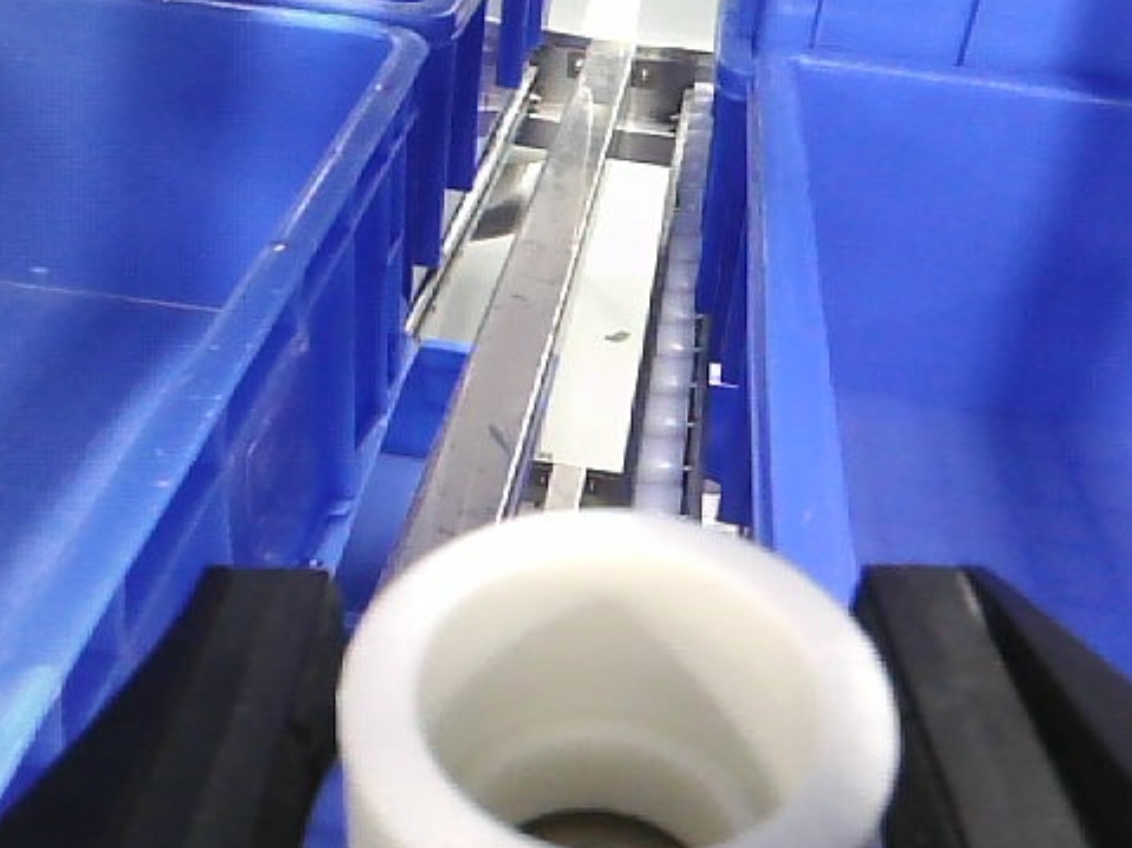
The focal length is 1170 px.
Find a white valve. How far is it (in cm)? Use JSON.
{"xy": [615, 714], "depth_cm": 11.0}
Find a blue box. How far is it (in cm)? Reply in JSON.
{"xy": [1043, 421], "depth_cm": 56.5}
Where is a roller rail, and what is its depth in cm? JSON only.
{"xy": [667, 343], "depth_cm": 63.8}
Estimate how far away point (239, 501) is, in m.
0.29
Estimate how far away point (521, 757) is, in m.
0.11
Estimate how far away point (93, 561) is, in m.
0.22
